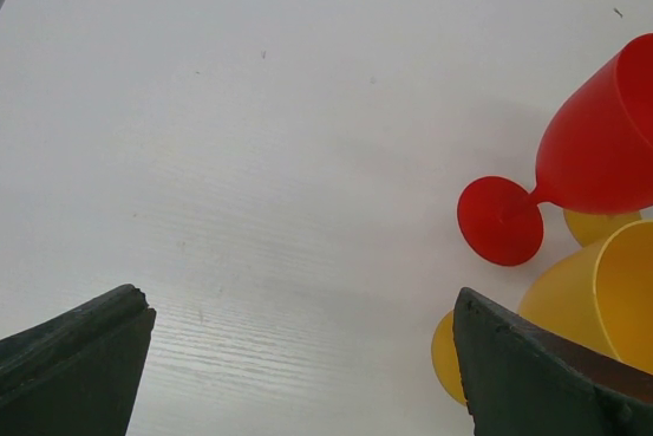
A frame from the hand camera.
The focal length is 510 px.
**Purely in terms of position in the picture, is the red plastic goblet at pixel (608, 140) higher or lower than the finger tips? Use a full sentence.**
The red plastic goblet at pixel (608, 140) is higher in the picture.

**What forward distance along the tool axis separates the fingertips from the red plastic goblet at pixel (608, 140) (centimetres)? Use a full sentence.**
The gripper's remaining advance to be level with the red plastic goblet at pixel (608, 140) is 11.7 centimetres.

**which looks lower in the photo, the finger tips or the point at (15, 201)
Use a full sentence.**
In the photo, the finger tips appear lower than the point at (15, 201).

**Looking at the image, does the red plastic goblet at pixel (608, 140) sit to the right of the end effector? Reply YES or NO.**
YES.

